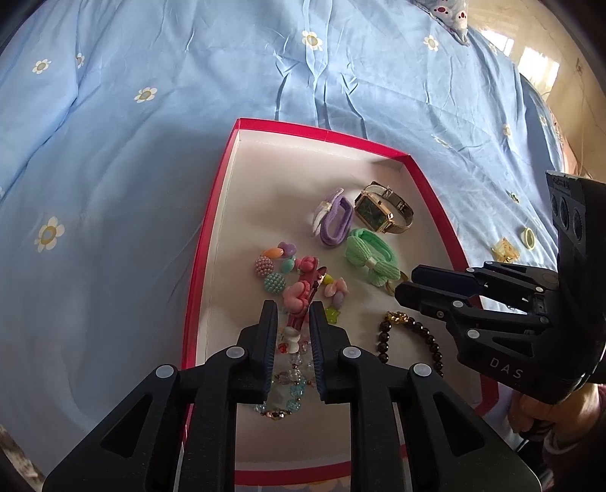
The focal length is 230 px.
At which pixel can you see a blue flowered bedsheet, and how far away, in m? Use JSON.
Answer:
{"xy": [152, 159], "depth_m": 0.222}

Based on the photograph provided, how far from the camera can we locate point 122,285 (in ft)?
0.480

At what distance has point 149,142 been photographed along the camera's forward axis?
9.39 inches

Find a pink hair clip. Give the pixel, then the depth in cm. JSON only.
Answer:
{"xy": [303, 291], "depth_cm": 13.1}

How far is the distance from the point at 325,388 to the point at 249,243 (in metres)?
0.118

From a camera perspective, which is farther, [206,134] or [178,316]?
[206,134]

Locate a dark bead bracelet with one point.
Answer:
(409, 337)

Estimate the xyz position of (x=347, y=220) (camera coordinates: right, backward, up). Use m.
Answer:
(0.046, -0.188, 0.024)

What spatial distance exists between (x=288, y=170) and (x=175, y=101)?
272 mm

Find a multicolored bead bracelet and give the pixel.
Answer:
(273, 273)

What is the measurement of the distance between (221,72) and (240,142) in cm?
24.0

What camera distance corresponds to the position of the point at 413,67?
35.7cm

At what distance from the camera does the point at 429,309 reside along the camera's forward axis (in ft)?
0.418

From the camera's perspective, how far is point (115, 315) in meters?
0.133

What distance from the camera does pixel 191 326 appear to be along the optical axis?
0.338ft

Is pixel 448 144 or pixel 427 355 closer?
pixel 427 355

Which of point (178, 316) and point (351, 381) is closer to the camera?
point (351, 381)

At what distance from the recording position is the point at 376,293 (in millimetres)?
163

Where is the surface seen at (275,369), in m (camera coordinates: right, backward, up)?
(-0.009, -0.118, -0.067)

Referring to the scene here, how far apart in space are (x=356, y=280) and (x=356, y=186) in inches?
4.20

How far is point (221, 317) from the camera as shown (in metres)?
0.132
